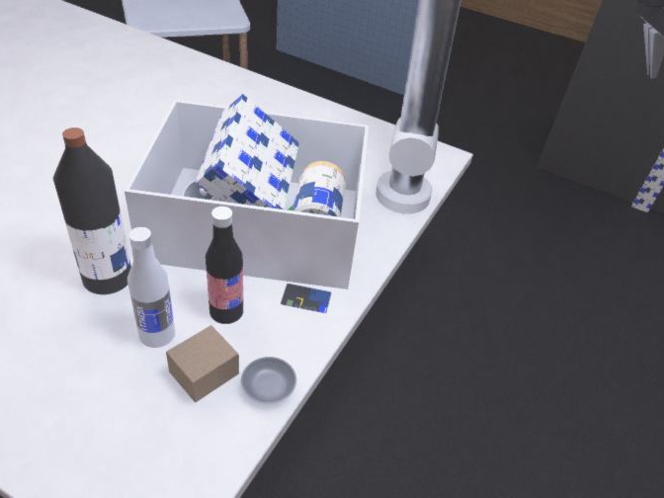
i need the depth for the box seen at (248, 158)
Round it. Write numbers in words.

one hundred ten centimetres

If you measured from the camera, would the bottle seen at (92, 215) or the point at (203, 139) be closer?

the bottle seen at (92, 215)

Which one's further back, the point at (180, 212) or the point at (647, 465)?

the point at (647, 465)

Can you tell how far the jar seen at (320, 190) is from the camera? Round it. Write numbers in words.

one hundred ten centimetres

The point at (303, 267) — depth? Round it. Write numbers in words.

one hundred thirteen centimetres

what depth is the point at (158, 233) at
Round it. Write numbers in words.

one hundred ten centimetres

Guess how far the point at (165, 107) is from the lens. Round it. Write numbers in words.

one hundred fifty-four centimetres

